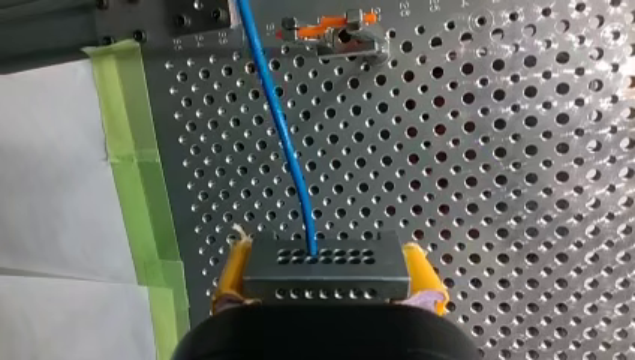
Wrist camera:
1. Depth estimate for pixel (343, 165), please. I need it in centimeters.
Approx. 35.4 cm
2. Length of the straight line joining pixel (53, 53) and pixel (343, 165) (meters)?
Approx. 0.277 m
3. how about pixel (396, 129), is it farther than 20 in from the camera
No
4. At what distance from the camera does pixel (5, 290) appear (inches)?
Approx. 19.0 in
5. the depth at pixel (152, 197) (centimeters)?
Approx. 40.4 cm
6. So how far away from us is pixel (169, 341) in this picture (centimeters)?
Approx. 43.9 cm
